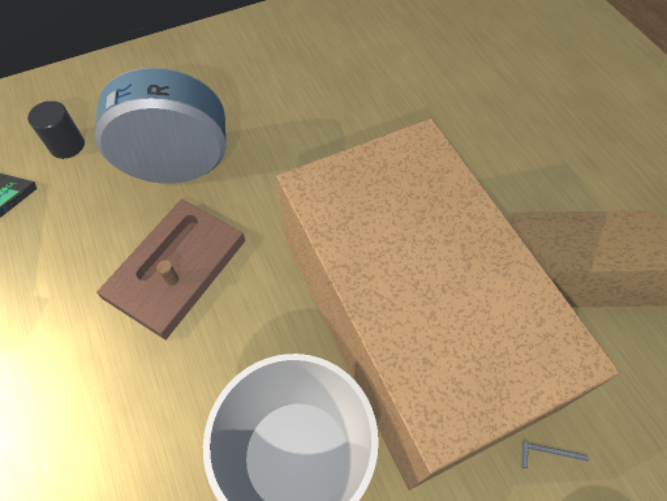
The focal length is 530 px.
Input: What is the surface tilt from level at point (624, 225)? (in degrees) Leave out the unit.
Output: 35
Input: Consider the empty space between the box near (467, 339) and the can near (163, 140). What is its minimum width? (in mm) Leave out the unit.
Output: 69
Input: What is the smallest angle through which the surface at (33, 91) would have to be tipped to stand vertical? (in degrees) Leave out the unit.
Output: 90
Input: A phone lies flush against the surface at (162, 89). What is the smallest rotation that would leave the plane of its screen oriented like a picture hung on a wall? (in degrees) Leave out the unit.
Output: 75
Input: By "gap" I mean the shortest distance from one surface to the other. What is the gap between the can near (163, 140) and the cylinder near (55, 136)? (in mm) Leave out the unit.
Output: 35
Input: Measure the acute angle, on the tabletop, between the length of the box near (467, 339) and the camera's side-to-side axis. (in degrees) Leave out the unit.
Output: 65
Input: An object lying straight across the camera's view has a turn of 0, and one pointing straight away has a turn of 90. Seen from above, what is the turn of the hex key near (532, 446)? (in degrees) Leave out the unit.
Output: 12
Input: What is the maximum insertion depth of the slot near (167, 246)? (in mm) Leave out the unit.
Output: 10
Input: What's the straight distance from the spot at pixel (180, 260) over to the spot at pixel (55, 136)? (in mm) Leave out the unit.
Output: 139
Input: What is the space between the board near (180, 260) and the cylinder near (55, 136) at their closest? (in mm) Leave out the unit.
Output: 102
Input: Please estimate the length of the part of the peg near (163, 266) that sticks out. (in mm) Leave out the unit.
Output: 19
